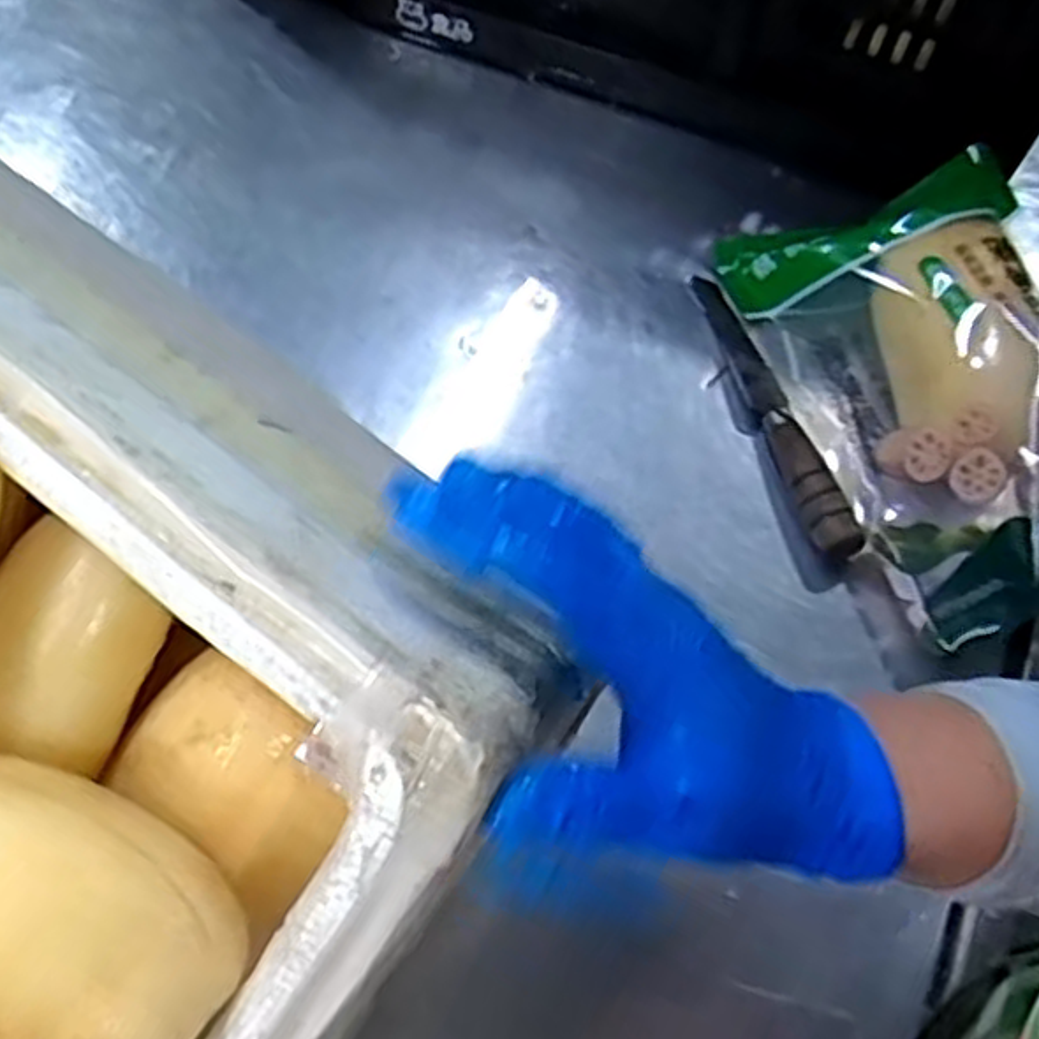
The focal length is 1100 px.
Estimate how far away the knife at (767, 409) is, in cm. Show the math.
Edge pixels: (691, 282), (849, 563)
True size parallel to the image plane ≈ 19.4 cm
Size in the image = √((849 - 691)² + (563 - 282)²) = 322 px
Depth = focal length × true size / size in the image = 1100 × 19.4 / 322 = 66.3 cm
